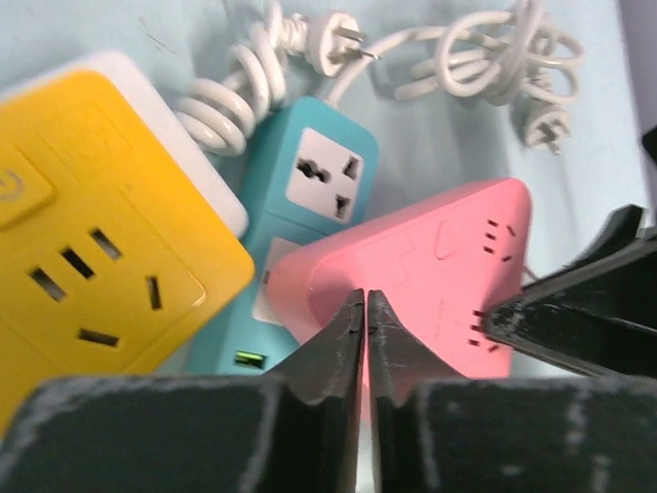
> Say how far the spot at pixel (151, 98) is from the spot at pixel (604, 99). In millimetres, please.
That's roughly 451 millimetres.
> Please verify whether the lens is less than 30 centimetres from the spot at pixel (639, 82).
No
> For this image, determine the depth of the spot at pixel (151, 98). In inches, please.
6.3 inches from the camera.
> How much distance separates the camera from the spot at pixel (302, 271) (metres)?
Maybe 0.149 metres.
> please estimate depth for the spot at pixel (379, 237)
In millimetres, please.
Roughly 160 millimetres from the viewpoint.
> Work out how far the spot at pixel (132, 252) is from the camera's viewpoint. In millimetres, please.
Estimated at 99 millimetres.
